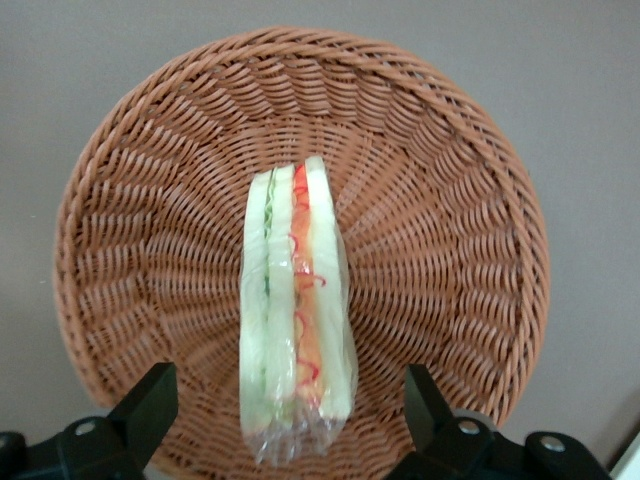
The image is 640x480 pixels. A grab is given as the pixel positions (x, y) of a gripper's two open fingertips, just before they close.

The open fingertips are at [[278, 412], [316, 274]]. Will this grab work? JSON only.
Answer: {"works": false, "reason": "finger_hits_object"}

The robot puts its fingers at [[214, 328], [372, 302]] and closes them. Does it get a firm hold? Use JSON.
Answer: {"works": true}

